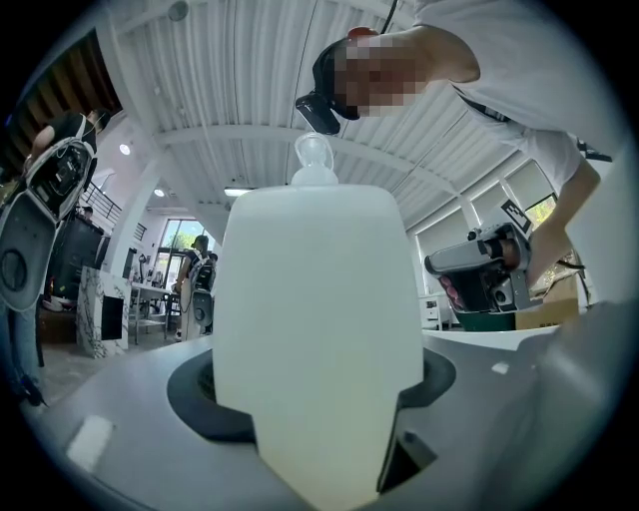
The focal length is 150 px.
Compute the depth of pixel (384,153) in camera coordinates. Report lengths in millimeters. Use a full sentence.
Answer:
The distance between the lens and pixel (384,153) is 2008 mm.
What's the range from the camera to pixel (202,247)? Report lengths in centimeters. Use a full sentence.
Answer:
The estimated depth of pixel (202,247) from the camera is 177.8 cm.
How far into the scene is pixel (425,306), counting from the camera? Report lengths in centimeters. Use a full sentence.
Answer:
Looking through the camera, pixel (425,306) is about 281.8 cm away.
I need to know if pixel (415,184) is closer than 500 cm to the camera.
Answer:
Yes
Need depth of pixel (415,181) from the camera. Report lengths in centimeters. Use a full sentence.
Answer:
The depth of pixel (415,181) is 252.6 cm.
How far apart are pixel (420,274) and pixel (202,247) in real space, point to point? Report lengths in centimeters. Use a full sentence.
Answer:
The direct distance between pixel (420,274) and pixel (202,247) works out to 492.4 cm.
